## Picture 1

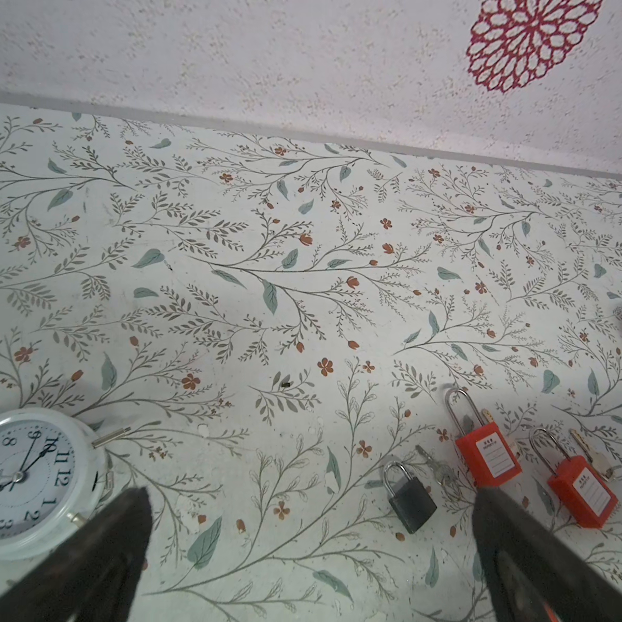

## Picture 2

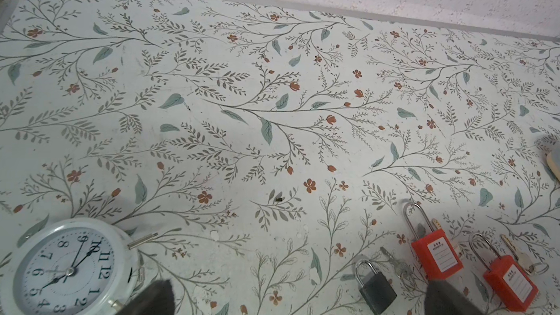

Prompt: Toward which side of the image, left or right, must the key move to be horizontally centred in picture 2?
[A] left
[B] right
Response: A

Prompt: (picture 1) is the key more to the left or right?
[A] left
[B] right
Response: B

